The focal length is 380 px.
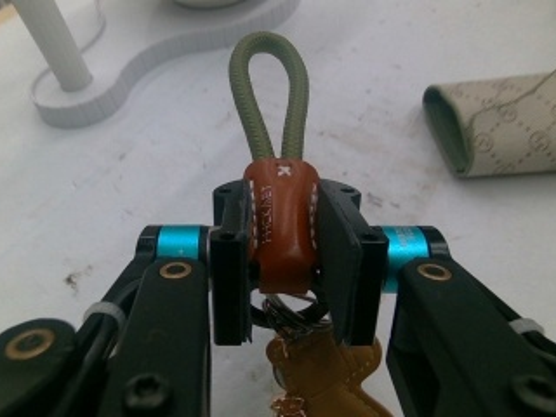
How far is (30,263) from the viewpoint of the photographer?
16.9cm

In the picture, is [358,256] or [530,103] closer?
[358,256]

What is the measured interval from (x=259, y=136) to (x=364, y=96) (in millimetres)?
137

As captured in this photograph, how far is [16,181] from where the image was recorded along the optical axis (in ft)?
0.652

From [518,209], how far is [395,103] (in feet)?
0.290

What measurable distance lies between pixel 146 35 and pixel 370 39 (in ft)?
0.516

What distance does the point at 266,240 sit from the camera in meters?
0.092

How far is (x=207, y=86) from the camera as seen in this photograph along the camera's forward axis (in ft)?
0.797

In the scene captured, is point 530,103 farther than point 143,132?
No

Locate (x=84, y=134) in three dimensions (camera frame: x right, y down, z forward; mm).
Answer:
(-117, -45, 220)

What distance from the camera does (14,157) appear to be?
21.0 cm

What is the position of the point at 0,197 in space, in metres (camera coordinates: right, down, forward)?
(-0.150, -0.006, 0.192)

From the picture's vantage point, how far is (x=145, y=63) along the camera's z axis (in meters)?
0.249

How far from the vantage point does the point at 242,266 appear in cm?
7.9

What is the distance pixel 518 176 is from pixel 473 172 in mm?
31

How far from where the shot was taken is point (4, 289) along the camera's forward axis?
0.528 ft

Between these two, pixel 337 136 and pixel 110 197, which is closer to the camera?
pixel 110 197
